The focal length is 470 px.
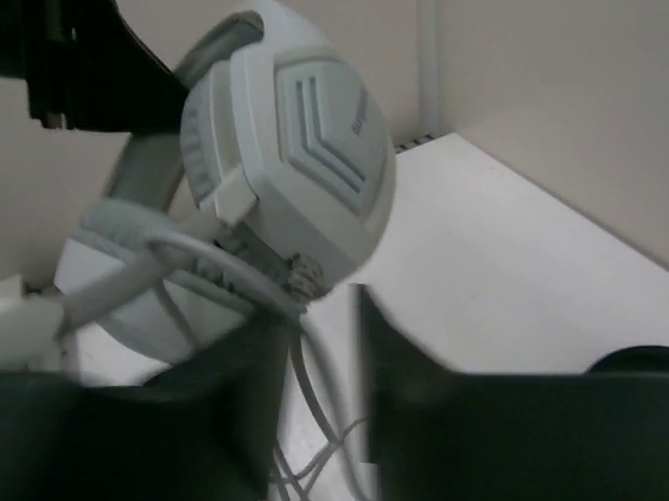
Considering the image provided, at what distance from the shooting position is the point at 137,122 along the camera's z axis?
0.288 metres

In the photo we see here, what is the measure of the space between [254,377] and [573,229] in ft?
2.159

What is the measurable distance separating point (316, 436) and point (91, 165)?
0.499 meters

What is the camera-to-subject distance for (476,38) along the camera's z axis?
710mm

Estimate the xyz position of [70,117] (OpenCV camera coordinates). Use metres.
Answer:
(-0.151, -0.076, 0.263)

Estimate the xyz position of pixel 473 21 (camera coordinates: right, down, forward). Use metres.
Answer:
(0.215, -0.354, 0.700)

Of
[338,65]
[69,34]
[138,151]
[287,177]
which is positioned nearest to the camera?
[287,177]

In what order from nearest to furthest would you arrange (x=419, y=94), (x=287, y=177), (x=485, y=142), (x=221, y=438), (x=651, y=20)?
(x=221, y=438) < (x=287, y=177) < (x=651, y=20) < (x=485, y=142) < (x=419, y=94)

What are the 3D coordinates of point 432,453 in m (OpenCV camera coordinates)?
(0.010, 0.020, 0.046)

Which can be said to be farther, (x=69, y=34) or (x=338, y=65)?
(x=69, y=34)

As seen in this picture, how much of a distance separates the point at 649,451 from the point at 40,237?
81.3 cm

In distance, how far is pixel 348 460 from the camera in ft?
1.507

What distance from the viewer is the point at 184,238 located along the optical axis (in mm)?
151

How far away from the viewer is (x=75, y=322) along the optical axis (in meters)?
0.151

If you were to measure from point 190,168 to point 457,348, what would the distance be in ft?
1.428

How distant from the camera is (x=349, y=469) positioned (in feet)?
1.485

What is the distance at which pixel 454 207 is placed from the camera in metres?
0.711

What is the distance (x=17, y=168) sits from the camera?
63.3 cm

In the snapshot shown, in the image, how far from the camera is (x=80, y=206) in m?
0.701

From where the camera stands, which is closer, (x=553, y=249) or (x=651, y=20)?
(x=651, y=20)

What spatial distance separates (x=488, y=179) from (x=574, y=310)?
0.280m

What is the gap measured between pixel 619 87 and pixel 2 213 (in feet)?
2.705

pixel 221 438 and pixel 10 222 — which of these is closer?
pixel 221 438
